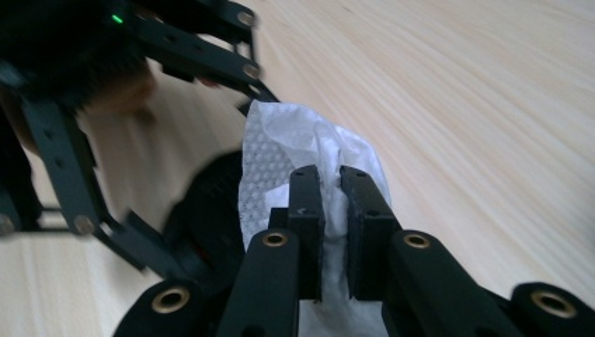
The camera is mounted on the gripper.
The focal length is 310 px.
The depth at the wipe near (x=295, y=150) is 4.5 in.
The distance between the lens and the spot at (x=344, y=266) is 3.3 in.
distance from the spot at (x=291, y=58) to the wipe near (x=295, y=150) is roughly 5.5 in
The direct distance between the spot at (x=361, y=289) and the spot at (x=524, y=113) works out to 7.5 in.
The estimated depth of the spot at (x=549, y=159) from the camera is 6.9 in.
